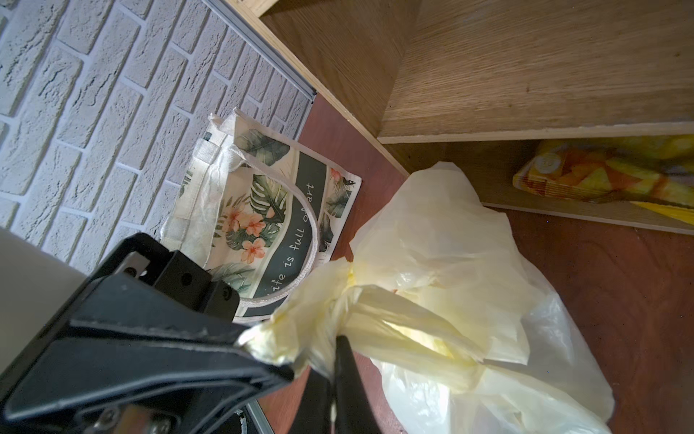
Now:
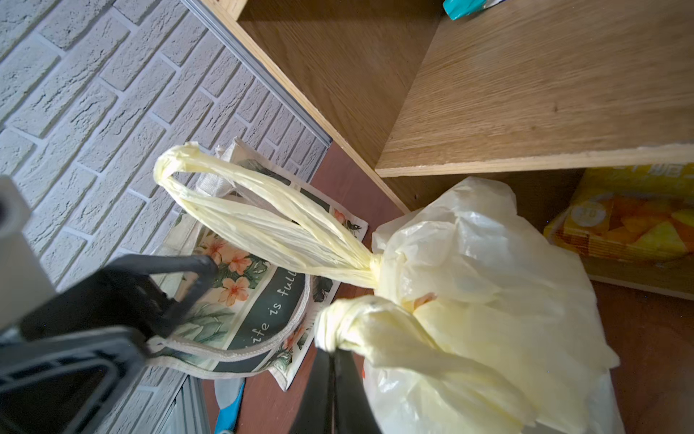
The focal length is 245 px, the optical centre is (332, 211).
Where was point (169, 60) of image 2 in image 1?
[131, 13]
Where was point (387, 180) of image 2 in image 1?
[387, 146]
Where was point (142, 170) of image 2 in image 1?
[127, 142]
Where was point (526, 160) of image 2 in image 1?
[503, 133]
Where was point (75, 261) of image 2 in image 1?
[80, 239]
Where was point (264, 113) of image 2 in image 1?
[242, 67]
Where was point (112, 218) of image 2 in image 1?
[107, 193]
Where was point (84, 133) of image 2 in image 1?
[57, 107]
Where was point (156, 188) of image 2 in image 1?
[145, 159]
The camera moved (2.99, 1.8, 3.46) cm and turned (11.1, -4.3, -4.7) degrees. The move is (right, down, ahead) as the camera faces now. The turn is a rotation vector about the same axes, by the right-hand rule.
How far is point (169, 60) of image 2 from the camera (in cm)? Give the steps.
In image 1: (131, 13)
Lens distortion: small, but non-square pixels can throw off triangulation
Estimated depth ≈ 54.7 cm
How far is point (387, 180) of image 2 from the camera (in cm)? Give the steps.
In image 1: (387, 146)
Lens distortion: small
With the camera's turn undone = (387, 146) rotated by (-11.1, 4.3, 4.7) degrees = (408, 199)
Parallax in x = 408 − 387 = 21 px
Pixels from centre = 408 − 332 = 76 px
Depth = (focal length × move right − pixels from centre × move ahead) ÷ parallax = (245 × 2.99 − 76 × 3.46) ÷ 21 = (732.55 − 262.96) ÷ 21 = 469.59 ÷ 21 = 22.4 cm
